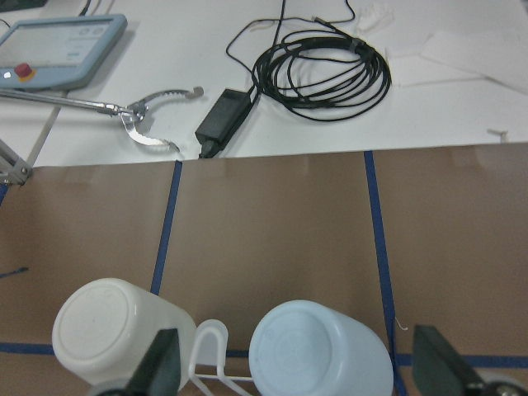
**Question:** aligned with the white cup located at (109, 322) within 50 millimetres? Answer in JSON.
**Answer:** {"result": false}

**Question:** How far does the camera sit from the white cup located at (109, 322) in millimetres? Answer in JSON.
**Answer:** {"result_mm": 224}

